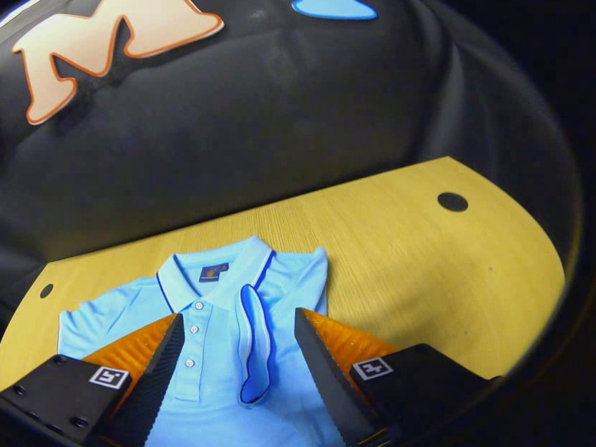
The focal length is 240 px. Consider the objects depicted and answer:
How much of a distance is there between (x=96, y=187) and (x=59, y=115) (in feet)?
0.559

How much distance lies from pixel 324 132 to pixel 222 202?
0.222 metres

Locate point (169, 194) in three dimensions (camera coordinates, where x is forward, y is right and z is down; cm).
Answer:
(33.7, -21.3, -5.6)

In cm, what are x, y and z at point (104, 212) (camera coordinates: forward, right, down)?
(31.2, -35.4, -2.2)

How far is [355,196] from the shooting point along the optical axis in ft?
1.294

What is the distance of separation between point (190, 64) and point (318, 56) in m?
0.184

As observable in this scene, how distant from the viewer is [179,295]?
0.252 metres

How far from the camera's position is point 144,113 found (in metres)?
0.231

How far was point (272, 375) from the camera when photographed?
16.0cm

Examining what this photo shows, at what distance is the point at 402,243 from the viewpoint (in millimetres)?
288

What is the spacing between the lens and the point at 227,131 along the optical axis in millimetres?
296

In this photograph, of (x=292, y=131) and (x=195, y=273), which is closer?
(x=195, y=273)

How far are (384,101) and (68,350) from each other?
2.285ft

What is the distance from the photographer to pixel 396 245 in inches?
11.32

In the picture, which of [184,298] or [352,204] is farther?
[352,204]

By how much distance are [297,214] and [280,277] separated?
14.7 centimetres

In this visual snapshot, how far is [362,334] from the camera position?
11.3 centimetres

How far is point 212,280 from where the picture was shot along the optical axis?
273mm

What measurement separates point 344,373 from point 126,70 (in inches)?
16.04

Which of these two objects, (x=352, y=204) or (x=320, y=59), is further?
(x=352, y=204)

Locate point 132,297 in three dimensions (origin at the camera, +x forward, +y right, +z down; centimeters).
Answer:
(24.5, -22.7, 12.5)
